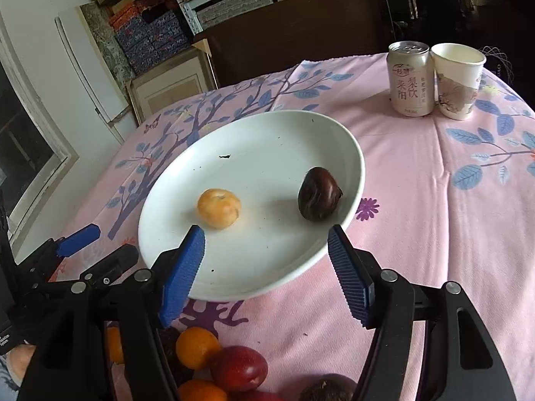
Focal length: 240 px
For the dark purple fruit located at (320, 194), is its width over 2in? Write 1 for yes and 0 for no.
0

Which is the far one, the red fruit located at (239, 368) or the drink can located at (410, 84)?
I think the drink can.

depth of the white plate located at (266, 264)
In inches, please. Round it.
The depth is 7in.

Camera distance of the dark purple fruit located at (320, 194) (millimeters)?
Close to 189mm.

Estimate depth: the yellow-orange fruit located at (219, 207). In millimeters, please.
Looks like 220mm.

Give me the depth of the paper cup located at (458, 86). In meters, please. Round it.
Approximately 0.19m.

